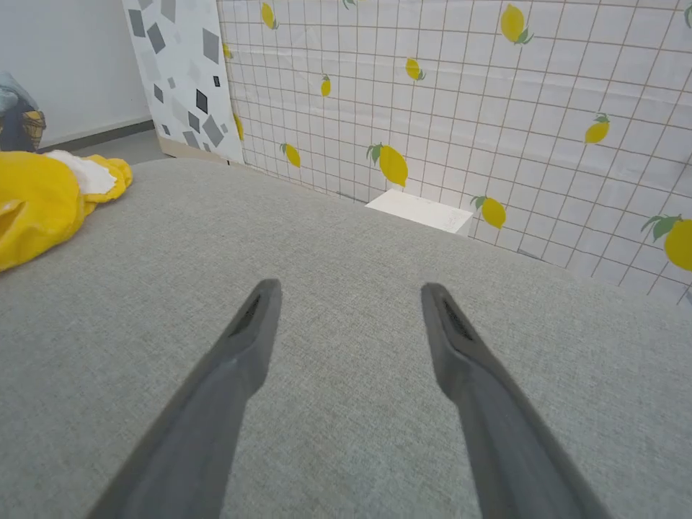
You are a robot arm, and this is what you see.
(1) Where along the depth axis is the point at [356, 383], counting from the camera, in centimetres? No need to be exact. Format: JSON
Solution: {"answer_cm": 17}
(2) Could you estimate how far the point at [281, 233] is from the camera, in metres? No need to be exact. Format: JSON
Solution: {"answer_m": 0.29}
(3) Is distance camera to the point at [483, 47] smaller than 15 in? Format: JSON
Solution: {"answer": false}
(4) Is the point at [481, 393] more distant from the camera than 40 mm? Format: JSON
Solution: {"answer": true}
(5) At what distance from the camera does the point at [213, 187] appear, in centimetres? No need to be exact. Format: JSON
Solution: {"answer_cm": 38}
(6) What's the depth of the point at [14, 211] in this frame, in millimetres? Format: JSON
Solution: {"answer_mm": 253}
